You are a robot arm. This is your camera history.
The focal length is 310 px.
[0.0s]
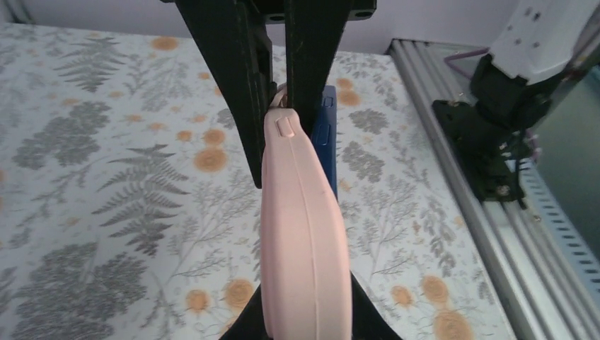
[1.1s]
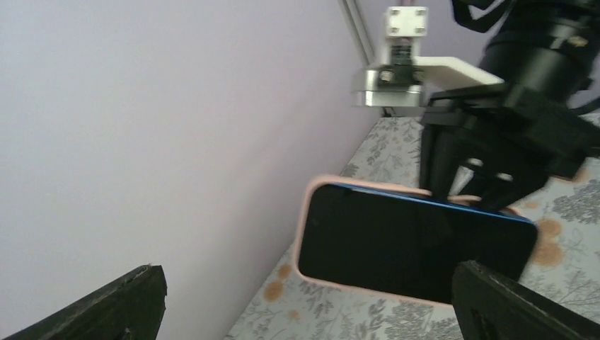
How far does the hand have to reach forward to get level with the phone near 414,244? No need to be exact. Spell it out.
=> Nine centimetres
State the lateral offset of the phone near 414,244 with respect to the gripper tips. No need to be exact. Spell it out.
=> Right: seven centimetres
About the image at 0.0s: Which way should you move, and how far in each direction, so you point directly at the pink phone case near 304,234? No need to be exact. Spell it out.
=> Left: zero centimetres / up: three centimetres
